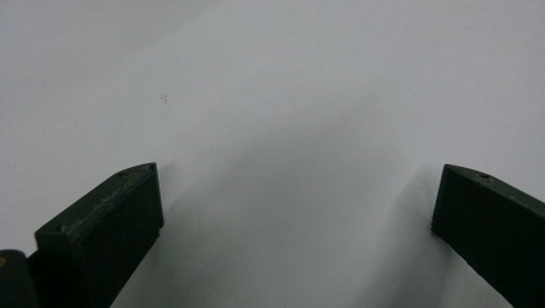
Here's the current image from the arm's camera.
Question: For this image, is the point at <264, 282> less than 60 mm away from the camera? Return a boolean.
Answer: false

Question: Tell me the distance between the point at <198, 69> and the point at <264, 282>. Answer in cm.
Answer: About 9.7 cm, straight-line.

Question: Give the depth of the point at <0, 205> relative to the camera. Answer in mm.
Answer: Maybe 103 mm.

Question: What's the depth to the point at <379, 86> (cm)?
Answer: The depth is 12.7 cm.

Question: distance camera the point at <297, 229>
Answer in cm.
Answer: Depth: 9.9 cm.

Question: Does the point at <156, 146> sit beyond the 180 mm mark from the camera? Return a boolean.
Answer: false

